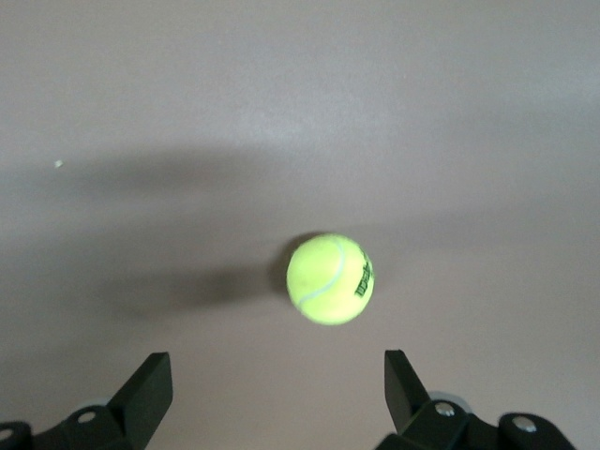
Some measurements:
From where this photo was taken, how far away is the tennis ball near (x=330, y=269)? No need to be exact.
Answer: 26 cm
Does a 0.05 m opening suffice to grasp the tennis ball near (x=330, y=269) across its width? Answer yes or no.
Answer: No
